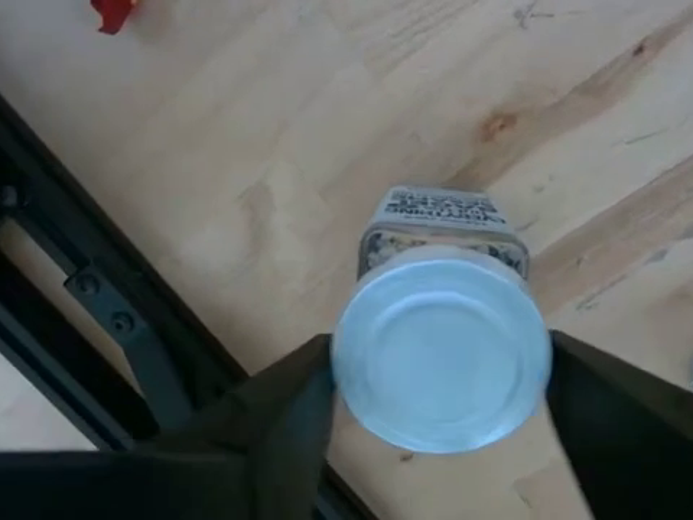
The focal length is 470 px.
(1) depth from camera for the pale round lid seen at x=441, y=351
[a] 47 mm
[b] 94 mm
Solution: b
(2) I want to know how far the point at x=233, y=328 is from the pale round lid seen at x=441, y=351.
[a] 154 mm
[b] 315 mm
[c] 75 mm
[d] 645 mm
Solution: a
(3) Say the depth of the point at x=25, y=273.
[a] 123 mm
[b] 64 mm
[c] 239 mm
[d] 463 mm
Solution: c
